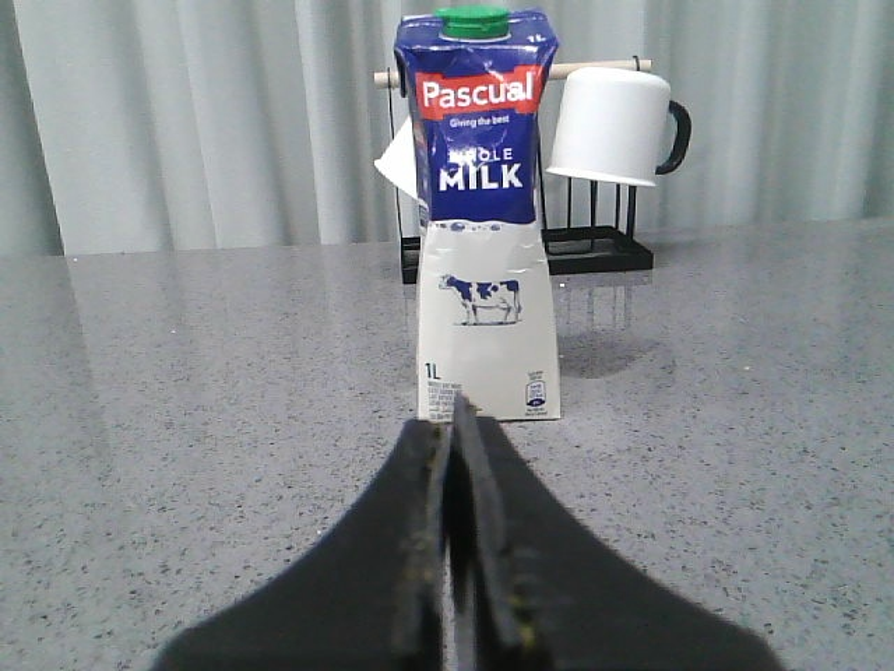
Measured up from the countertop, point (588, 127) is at 12.9 cm.
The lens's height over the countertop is 17.1 cm.
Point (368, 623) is 12.7 cm above the countertop.
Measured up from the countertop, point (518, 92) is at 16.4 cm.
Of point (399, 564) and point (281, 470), point (281, 470) is lower.
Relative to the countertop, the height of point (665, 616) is 12.4 cm.
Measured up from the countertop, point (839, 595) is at 0.0 cm.
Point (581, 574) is 12.3 cm above the countertop.
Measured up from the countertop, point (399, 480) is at 12.0 cm.
